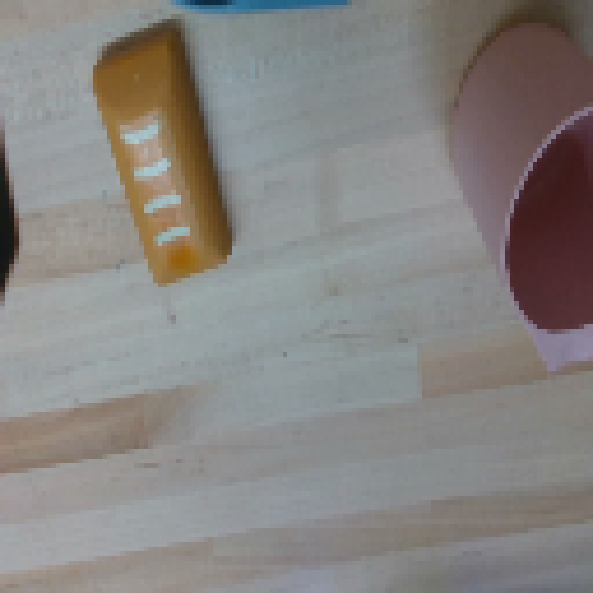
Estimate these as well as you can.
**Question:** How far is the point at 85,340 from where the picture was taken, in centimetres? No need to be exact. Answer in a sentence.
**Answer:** The distance from the camera to the point at 85,340 is 36 centimetres.

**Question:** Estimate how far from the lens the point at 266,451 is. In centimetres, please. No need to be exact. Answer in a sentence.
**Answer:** The point at 266,451 lies at roughly 40 centimetres from the camera.

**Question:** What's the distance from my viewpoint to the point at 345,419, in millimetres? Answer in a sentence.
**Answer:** The point at 345,419 appears at a camera distance of 387 millimetres.

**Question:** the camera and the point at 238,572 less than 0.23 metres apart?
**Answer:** Nope

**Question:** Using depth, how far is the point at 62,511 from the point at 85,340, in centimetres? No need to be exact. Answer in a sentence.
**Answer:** A straight line from the point at 62,511 to the point at 85,340 would be 12 centimetres long.

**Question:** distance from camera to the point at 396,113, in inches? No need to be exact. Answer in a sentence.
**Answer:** The point at 396,113 sits 12 inches from the camera.

